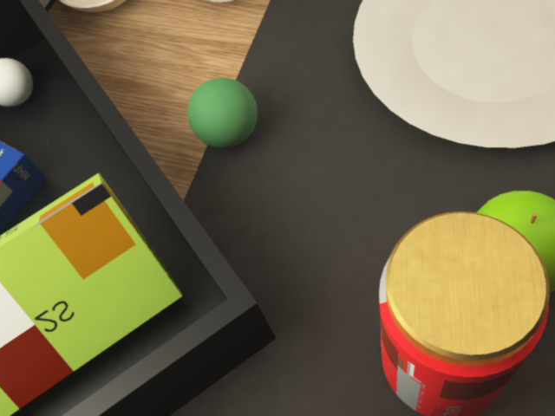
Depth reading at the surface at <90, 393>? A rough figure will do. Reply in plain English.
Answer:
From the look of it, the surface at <90, 393> is 45 centimeters from the camera.
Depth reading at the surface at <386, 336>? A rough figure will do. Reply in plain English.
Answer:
From the look of it, the surface at <386, 336> is 33 centimeters from the camera.
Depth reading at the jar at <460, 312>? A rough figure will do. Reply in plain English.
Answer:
From the look of it, the jar at <460, 312> is 29 centimeters from the camera.
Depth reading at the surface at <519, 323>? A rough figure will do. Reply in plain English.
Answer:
From the look of it, the surface at <519, 323> is 28 centimeters from the camera.
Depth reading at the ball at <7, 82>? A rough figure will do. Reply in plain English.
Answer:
From the look of it, the ball at <7, 82> is 55 centimeters from the camera.
